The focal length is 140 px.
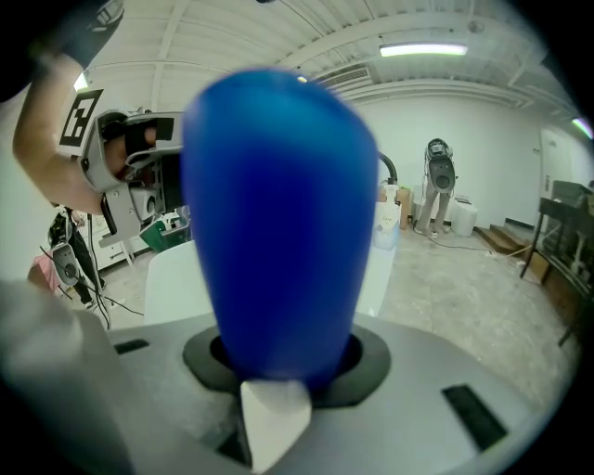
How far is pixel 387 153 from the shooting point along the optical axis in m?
2.168

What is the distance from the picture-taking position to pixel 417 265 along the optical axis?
1.011 metres

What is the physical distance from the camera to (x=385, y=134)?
2.031m

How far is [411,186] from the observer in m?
2.098

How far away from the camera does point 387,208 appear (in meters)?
0.280
